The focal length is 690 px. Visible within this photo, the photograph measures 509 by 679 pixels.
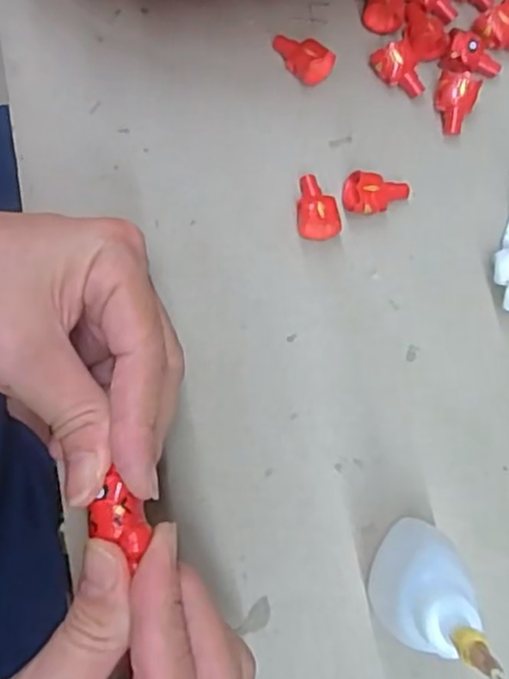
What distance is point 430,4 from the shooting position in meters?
0.285

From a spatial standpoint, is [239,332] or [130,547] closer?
[130,547]

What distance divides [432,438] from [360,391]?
0.032 metres

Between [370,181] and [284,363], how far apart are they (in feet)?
0.262

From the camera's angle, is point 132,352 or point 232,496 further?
point 232,496

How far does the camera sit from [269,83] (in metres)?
0.287

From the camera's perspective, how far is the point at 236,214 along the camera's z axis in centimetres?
27.8

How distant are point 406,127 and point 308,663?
20.8 cm

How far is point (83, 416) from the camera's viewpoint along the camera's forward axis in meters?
0.220

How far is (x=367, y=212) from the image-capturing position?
0.278 meters

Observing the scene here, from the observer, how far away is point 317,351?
277mm

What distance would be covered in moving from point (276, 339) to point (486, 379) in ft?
0.272

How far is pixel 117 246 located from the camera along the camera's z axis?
22.0 centimetres

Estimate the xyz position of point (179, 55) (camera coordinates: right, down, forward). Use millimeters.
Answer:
(-33, -124, 285)

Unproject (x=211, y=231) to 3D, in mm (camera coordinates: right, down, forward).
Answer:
(-17, -45, 278)

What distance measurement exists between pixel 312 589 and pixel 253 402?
0.225 feet

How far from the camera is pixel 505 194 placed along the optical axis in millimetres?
289

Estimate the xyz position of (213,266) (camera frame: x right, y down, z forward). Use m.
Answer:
(-0.016, -0.030, 0.277)

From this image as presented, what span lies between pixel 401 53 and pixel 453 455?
161 mm

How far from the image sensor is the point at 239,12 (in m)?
0.288
